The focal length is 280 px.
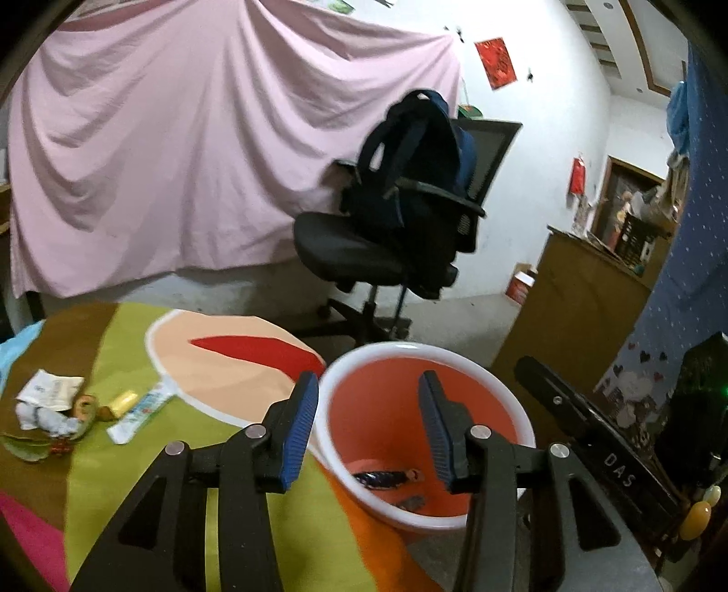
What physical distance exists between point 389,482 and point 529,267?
2405 millimetres

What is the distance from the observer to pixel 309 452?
0.193 m

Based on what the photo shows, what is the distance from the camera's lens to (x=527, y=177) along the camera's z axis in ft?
5.286

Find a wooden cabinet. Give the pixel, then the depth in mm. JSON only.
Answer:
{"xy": [578, 296], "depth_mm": 640}

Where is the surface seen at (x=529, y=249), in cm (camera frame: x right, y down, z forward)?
(141.4, -50.0, 208.3)

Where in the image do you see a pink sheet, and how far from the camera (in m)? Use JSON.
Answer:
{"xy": [205, 137], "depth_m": 0.676}

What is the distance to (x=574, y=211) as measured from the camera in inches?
89.33

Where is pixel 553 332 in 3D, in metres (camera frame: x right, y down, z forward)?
(0.577, 0.077, 0.717)

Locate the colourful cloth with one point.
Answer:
[106,483]

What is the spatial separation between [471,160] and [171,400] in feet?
2.629

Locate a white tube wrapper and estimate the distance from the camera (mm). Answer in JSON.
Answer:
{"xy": [139, 412], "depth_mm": 159}

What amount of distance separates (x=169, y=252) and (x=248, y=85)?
2.122ft

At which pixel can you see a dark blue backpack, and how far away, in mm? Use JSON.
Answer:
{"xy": [410, 150], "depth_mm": 579}

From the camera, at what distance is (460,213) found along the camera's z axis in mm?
580

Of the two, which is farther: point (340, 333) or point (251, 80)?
point (340, 333)

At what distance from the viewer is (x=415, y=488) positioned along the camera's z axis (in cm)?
45.7

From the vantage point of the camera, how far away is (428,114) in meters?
0.539

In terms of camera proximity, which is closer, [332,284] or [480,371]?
[480,371]

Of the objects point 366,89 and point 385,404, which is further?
point 366,89

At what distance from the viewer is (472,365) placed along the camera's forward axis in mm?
394

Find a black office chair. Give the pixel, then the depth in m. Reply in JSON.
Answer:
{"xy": [378, 255], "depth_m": 0.655}

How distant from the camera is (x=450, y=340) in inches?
53.88

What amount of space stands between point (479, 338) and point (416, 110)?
1221mm
